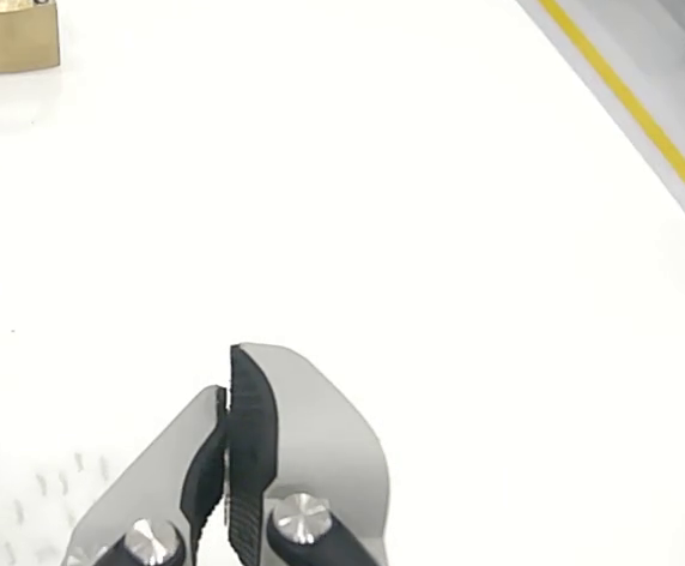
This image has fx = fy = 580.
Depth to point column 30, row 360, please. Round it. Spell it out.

Nineteen centimetres

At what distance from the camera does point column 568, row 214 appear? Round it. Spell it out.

Thirty-four centimetres

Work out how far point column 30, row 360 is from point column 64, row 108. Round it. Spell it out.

Fourteen centimetres

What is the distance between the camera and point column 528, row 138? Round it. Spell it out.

Thirty-seven centimetres

